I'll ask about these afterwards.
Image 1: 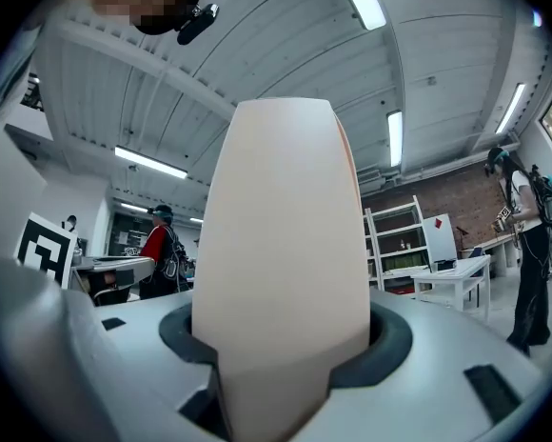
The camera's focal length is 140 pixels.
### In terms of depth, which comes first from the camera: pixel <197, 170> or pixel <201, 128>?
pixel <201, 128>

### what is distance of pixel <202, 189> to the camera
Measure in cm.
333

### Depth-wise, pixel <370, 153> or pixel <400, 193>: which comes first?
pixel <370, 153>

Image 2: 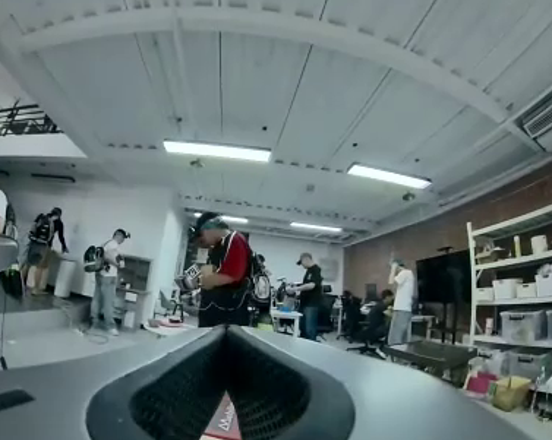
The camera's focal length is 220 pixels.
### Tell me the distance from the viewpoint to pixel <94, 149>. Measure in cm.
257

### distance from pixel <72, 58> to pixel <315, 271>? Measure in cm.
419

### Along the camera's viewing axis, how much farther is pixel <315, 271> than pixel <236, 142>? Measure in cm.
74

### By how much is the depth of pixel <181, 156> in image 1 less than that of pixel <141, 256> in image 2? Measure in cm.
143

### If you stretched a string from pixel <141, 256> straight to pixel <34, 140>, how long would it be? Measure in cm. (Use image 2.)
301

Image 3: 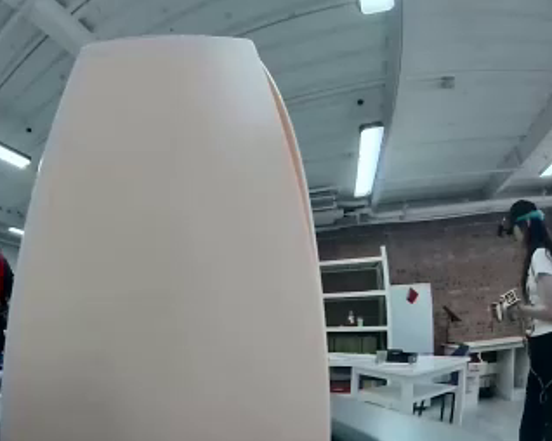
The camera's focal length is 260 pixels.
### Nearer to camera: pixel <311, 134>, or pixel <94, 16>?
pixel <94, 16>

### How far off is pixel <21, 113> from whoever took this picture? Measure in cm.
161

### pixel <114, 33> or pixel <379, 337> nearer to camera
pixel <114, 33>

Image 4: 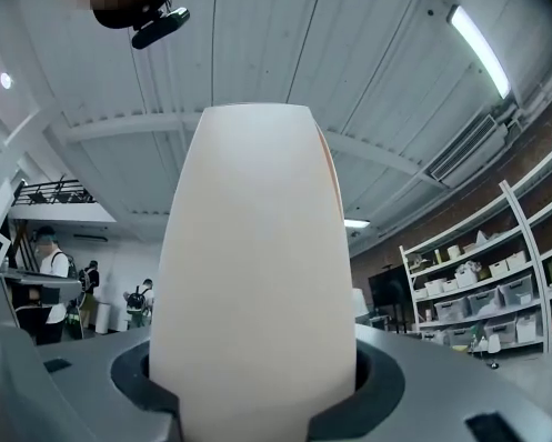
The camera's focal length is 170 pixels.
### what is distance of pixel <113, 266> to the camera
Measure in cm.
306

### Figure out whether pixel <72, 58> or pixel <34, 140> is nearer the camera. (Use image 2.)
pixel <72, 58>

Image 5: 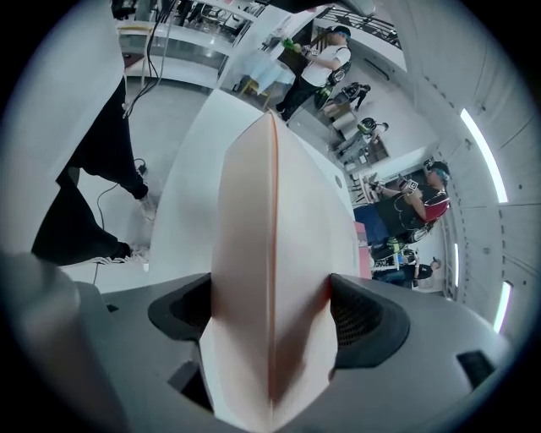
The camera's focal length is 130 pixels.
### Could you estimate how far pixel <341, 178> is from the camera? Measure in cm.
54

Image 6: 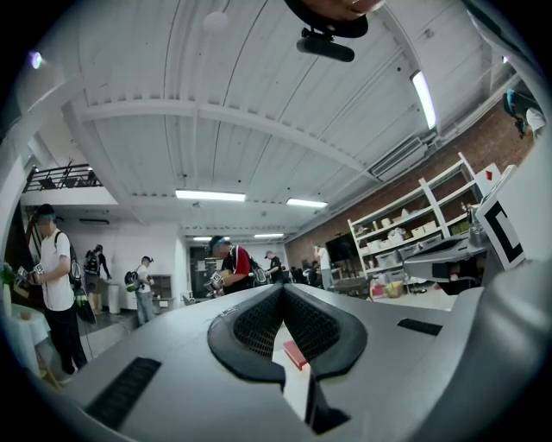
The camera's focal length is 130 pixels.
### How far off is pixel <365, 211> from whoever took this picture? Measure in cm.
354

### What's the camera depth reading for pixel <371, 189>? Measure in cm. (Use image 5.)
135

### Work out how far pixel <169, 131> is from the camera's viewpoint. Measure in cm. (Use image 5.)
84

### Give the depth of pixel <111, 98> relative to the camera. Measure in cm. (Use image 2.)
187

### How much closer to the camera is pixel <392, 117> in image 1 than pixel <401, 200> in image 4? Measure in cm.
188

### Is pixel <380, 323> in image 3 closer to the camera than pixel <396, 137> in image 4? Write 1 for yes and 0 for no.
0

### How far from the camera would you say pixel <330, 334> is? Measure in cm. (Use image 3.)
343

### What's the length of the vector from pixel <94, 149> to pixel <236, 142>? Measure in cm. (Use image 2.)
224

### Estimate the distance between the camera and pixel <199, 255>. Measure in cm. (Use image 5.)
15

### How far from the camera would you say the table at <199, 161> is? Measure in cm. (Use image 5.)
17

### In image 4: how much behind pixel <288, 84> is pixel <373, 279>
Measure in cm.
235

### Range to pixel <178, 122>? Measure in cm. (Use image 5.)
89

